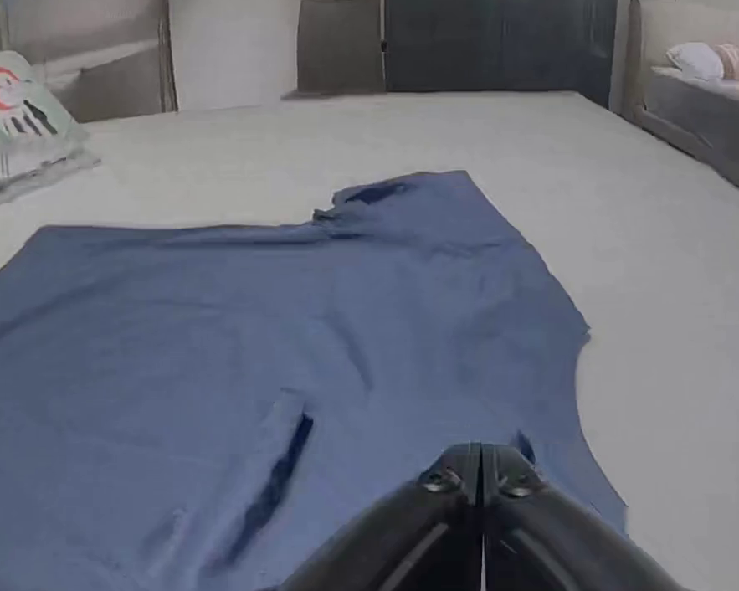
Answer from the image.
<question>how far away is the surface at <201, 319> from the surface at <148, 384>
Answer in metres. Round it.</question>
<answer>0.08</answer>
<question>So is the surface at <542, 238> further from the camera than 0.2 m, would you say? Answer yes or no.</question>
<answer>Yes.</answer>
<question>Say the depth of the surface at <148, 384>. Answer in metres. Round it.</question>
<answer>0.34</answer>
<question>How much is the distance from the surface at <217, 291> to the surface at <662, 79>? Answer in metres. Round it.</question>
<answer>2.68</answer>
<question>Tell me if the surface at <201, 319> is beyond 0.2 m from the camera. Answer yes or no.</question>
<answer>Yes.</answer>
